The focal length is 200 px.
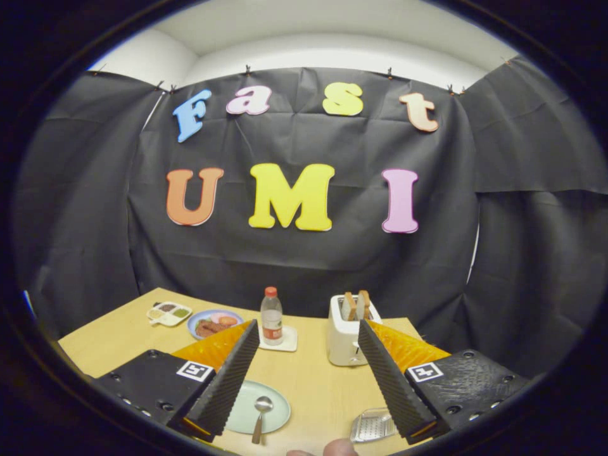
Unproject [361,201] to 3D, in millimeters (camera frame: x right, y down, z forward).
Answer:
(235, -125, 812)

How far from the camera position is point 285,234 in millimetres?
839

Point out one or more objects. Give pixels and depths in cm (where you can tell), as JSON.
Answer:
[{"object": "wooden bench", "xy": [313, 380], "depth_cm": 36.7}, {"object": "bottle", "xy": [271, 316], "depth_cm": 49.5}, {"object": "pale green round plate", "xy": [247, 408]}, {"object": "silver wire cutlery holder", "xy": [372, 425]}, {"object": "snack tray", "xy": [169, 312], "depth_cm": 57.1}, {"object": "toaster", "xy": [347, 329], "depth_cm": 40.5}]

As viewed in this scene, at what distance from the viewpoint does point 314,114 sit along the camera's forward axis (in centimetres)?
82.0

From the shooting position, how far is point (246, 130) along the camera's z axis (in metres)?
0.834

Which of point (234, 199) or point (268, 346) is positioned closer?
point (268, 346)

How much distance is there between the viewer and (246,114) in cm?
83.0

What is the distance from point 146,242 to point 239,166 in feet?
2.272

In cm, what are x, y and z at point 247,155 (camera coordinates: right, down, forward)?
(-25.3, -37.3, 83.9)

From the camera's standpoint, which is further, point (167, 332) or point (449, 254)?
point (449, 254)

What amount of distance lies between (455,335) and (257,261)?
1.046 metres

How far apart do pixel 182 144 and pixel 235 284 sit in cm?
87.2

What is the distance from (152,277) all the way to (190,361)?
114.2 cm

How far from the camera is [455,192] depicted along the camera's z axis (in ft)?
2.384

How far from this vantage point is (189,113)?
832mm

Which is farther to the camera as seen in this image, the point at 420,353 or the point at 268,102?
the point at 268,102

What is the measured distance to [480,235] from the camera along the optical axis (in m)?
0.669

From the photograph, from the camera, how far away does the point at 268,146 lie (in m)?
0.832
